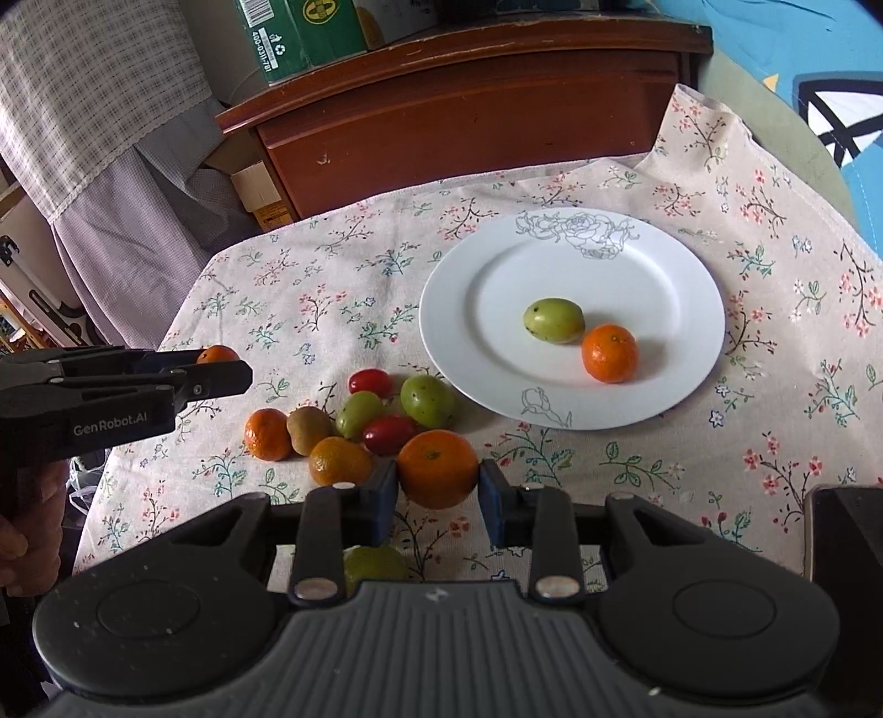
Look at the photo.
- Suppose you stand behind the camera facing the same way. Which shoulder, right or left, is the kiwi closer to?
A: left
B: right
- A
- In Hebrew reading order, which of the kiwi or the small orange near (610, 354) would be read first?
A: the kiwi
B: the small orange
- B
